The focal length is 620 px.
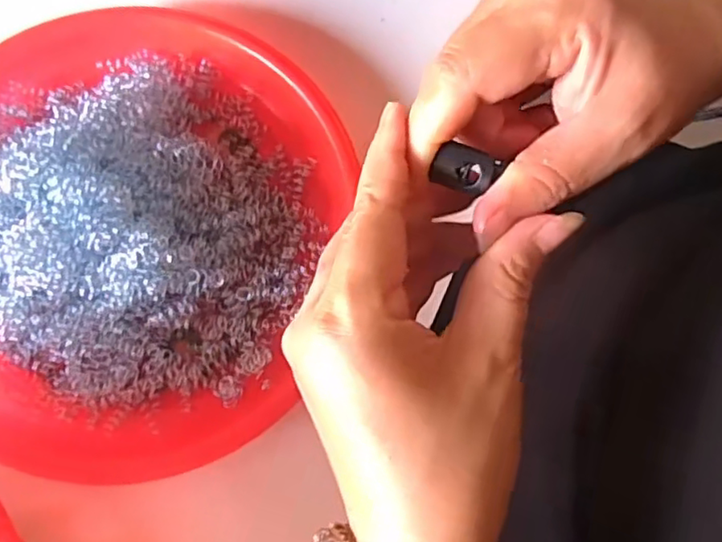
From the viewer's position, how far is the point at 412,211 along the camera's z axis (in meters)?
0.213

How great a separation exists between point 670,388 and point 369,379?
0.469ft

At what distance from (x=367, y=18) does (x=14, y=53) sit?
0.619 feet

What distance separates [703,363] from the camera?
0.767 ft

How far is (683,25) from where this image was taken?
20.1 cm

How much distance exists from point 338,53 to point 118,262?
165 mm

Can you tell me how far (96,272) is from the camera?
0.287 m

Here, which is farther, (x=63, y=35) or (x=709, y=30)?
(x=63, y=35)

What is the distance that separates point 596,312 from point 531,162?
0.140m

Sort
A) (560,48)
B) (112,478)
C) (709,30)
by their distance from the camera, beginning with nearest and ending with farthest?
(560,48)
(709,30)
(112,478)

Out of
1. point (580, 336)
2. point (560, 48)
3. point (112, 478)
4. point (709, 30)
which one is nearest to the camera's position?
point (560, 48)

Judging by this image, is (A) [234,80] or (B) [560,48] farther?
(A) [234,80]

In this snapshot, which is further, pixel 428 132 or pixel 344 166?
pixel 344 166

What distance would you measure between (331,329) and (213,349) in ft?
0.456

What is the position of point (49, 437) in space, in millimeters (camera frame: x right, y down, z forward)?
(-141, 75, 274)

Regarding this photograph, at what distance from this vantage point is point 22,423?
27.6cm

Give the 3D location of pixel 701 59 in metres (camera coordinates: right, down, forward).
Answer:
(0.110, -0.069, 0.205)

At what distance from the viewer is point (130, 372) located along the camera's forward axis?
281mm

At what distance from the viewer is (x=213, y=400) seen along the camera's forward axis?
287mm

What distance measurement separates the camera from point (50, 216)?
296 millimetres

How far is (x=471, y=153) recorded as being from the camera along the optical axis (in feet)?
0.655

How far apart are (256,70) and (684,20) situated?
7.76 inches

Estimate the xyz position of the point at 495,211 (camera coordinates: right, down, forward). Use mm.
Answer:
(41, -18, 191)
